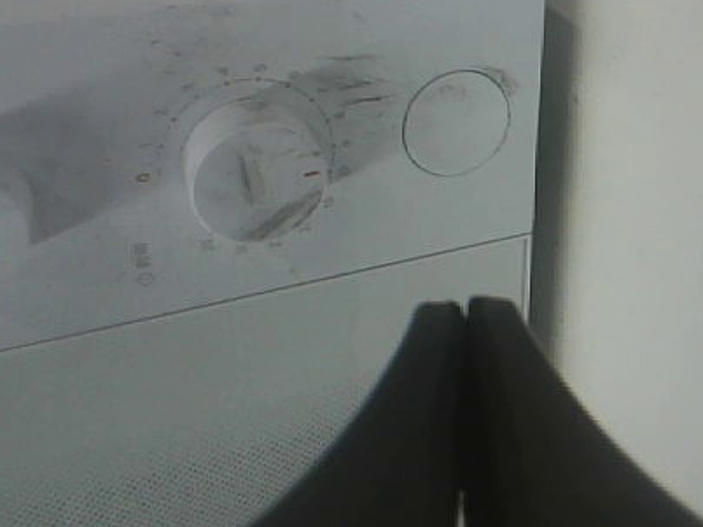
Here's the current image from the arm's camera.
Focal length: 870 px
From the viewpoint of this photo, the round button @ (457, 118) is 0.27 metres away.
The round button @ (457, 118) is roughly 0.03 metres across.
